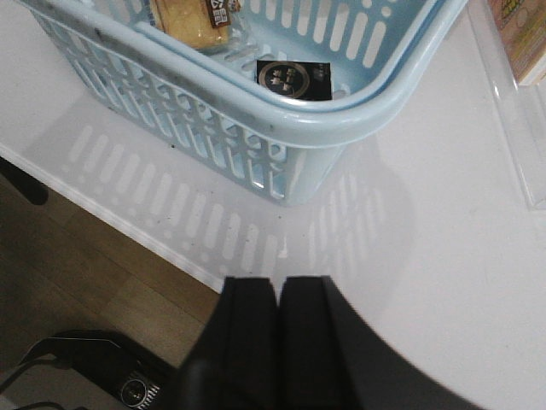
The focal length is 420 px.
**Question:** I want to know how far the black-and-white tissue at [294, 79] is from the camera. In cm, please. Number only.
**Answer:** 40.6

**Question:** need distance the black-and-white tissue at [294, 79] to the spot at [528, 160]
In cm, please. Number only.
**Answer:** 24.2

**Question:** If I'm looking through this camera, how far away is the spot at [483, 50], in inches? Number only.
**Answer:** 18.7

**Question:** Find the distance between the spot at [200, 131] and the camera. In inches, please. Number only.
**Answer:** 12.7

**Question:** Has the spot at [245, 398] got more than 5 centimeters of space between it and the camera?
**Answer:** yep

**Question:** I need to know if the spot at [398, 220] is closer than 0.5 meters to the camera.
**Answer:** yep

